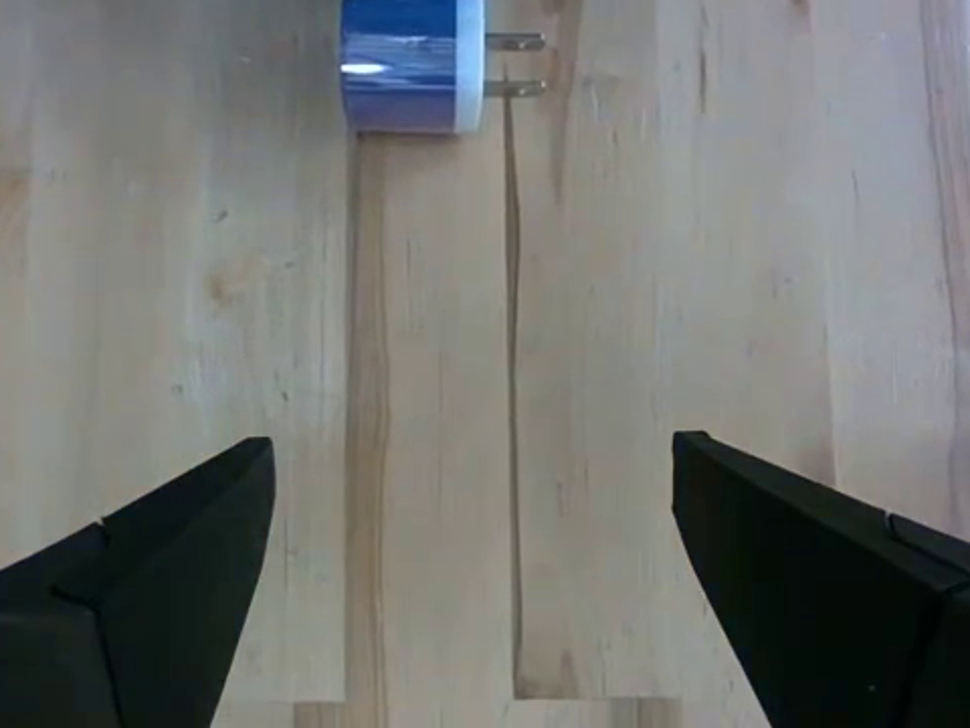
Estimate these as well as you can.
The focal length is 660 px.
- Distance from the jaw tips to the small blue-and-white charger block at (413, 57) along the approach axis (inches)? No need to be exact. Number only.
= 3
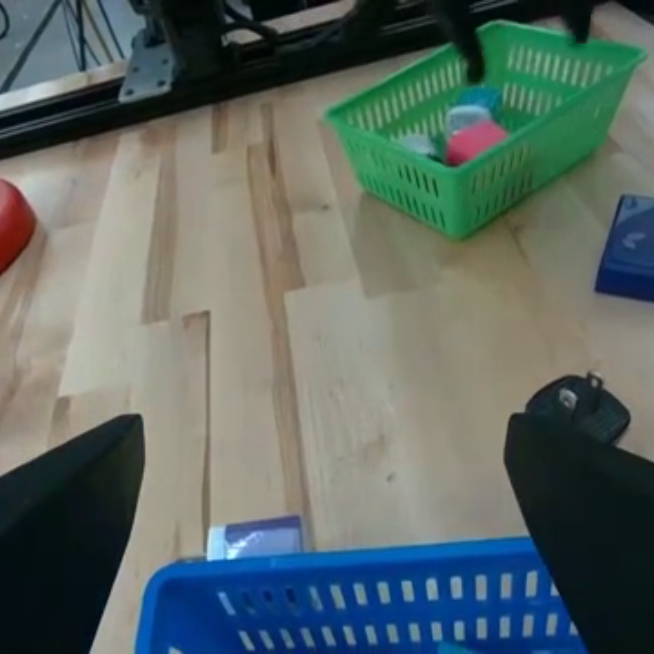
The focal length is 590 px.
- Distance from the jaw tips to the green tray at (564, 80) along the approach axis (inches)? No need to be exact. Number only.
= 12
